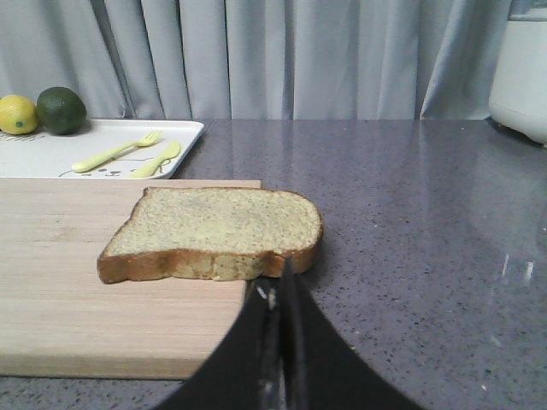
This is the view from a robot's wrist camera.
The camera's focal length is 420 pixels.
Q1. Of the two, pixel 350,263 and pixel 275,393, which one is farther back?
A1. pixel 350,263

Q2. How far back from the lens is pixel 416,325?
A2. about 0.250 m

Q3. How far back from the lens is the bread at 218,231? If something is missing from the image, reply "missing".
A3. about 0.295 m

